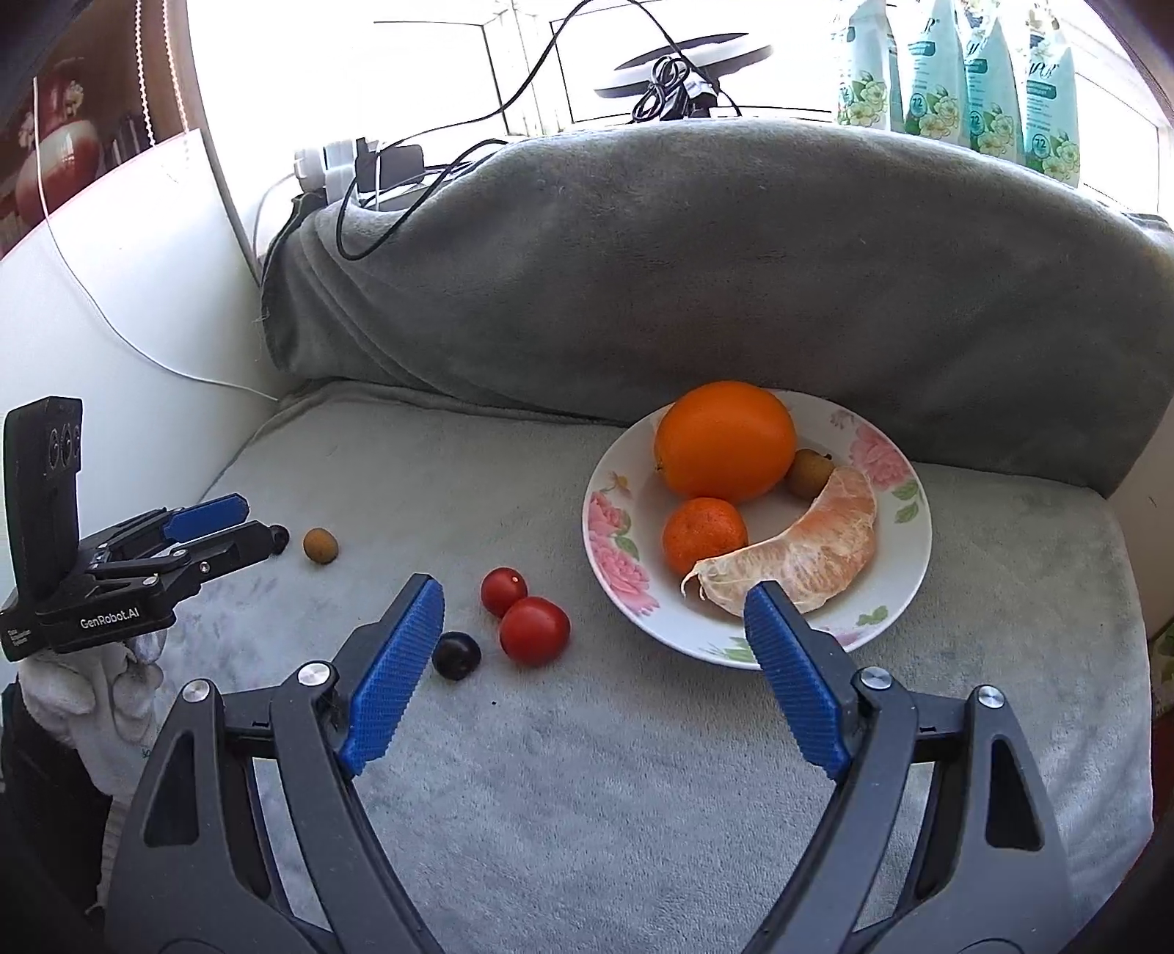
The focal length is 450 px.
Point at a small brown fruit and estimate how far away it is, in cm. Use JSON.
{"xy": [320, 544], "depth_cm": 26.7}
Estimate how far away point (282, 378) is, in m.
0.461
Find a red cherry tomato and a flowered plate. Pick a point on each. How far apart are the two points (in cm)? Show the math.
Red cherry tomato: at (536, 630), depth ~ 19.1 cm
Flowered plate: at (629, 505), depth ~ 24.0 cm
Offset in the image plane ~ 6.9 cm
Depth offset = 24.0 - 19.1 = 4.9 cm
Straight-line distance = sqrt(offset in the image plane**2 + depth offset**2) = sqrt(6.9**2 + 4.9**2) = 8.5 cm
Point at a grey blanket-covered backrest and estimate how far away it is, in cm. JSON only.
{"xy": [947, 293], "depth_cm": 16.4}
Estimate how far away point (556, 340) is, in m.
0.279
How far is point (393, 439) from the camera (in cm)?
36.5
